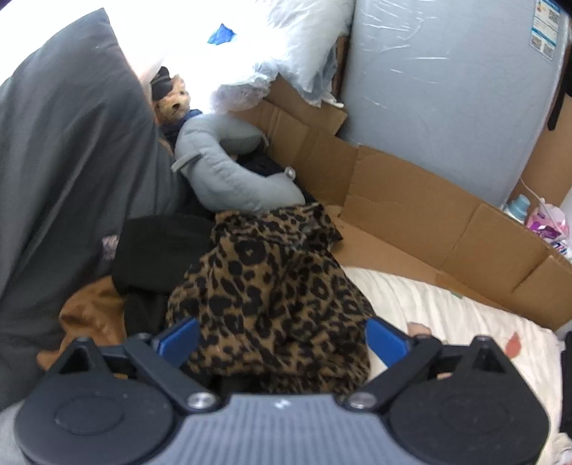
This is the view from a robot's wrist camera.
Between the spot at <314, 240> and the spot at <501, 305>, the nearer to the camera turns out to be the spot at <314, 240>.
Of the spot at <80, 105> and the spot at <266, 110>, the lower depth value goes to the spot at <80, 105>.
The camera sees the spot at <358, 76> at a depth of five hundred three millimetres.
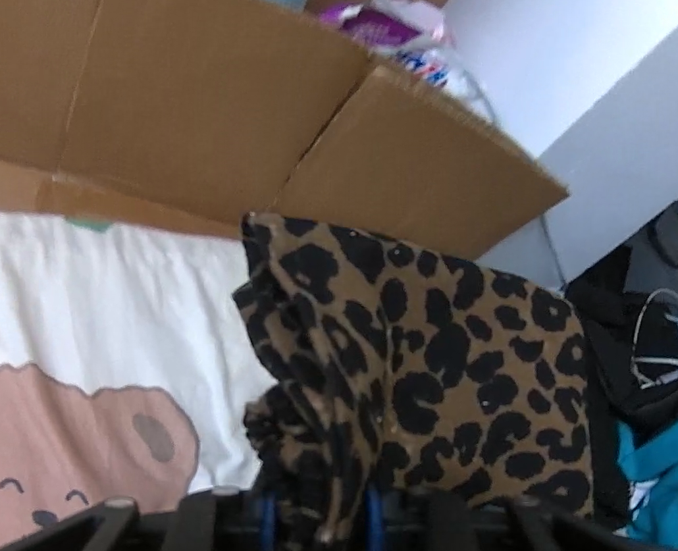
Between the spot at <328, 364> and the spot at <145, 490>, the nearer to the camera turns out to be the spot at <328, 364>.
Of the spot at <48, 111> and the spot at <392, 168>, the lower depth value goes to the spot at <48, 111>.
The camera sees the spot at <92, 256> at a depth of three hundred forty-three millimetres.
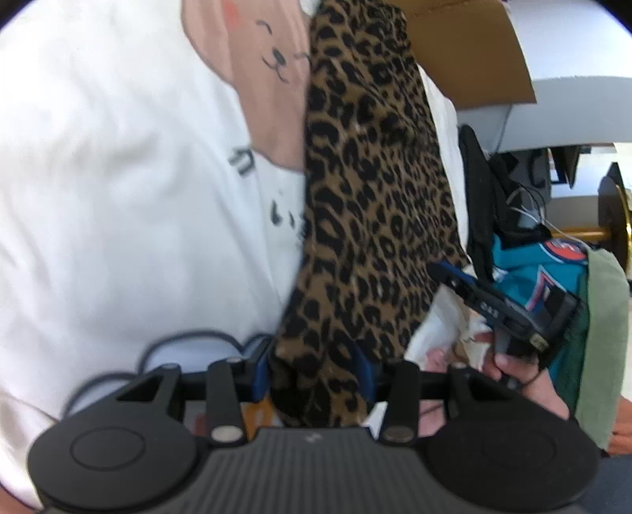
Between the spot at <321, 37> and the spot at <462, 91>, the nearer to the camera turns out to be the spot at <321, 37>.
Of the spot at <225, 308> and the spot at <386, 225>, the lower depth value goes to the spot at <225, 308>.
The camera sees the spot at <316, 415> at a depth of one hundred seventy-one millimetres.
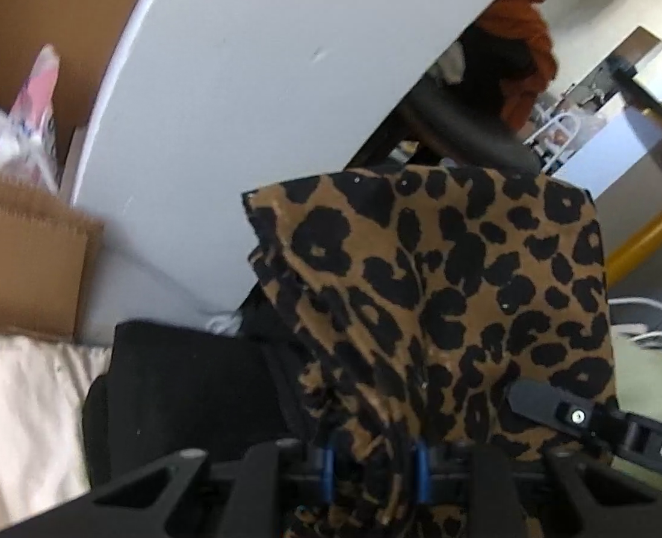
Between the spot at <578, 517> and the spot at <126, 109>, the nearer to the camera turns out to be the spot at <578, 517>.
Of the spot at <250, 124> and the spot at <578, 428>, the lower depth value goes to the spot at <578, 428>.
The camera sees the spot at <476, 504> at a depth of sixty-eight millimetres.
